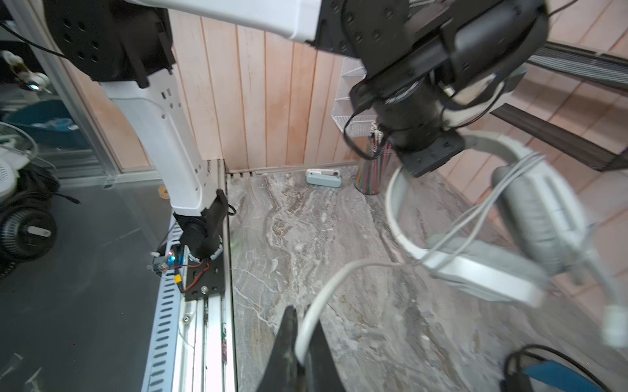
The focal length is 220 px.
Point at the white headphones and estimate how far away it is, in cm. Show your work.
Location: (541, 211)
Opposite edges: (495, 300), (545, 162)
Span in pixels = sqrt((545 - 495)^2 + (300 - 162)^2) = 147 px
Real span ≈ 14.8 cm
Depth = focal length * real span / span in pixels = 220 * 14.8 / 147 = 22.1 cm
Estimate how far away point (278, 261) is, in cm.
47.9
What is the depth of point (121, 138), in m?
0.589
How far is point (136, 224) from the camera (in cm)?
51.1
